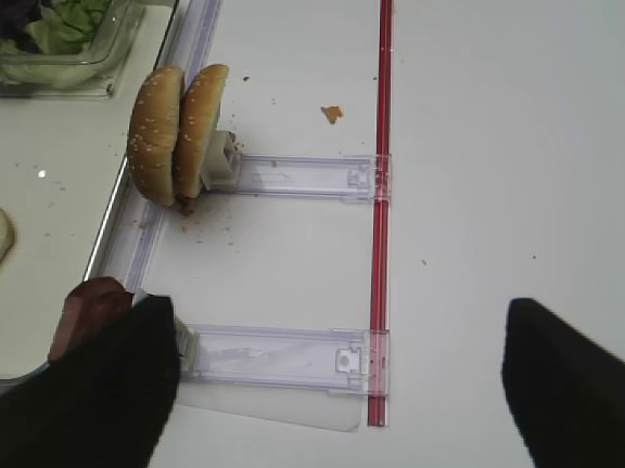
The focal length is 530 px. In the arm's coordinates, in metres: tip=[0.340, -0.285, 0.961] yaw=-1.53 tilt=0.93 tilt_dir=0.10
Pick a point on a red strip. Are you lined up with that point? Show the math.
Red strip: pixel (380, 219)
Spot straight below the gripper: (367, 448)
Offset right in the image ≈ 0.013 m
Offset up in the image ≈ 0.148 m
Image right, in the arm's axes = (cos(yaw), sin(yaw)) = (cos(-1.53), sin(-1.53)) = (0.041, -0.999)
Image up, in the arm's axes = (-sin(yaw), cos(yaw)) = (0.999, 0.041)
Move = offset right × image right + offset up × image up = 0.013 × (0.041, -0.999) + 0.148 × (0.999, 0.041) = (0.148, -0.007) m
Goal = tip + move = (0.340, -0.285) + (0.148, -0.007) = (0.488, -0.292) m
Distance to move = √(0.148² + (-0.007)²) = 0.148 m
Lined up (within 0.02 m)? 0.148 ≥ 0.02, so no
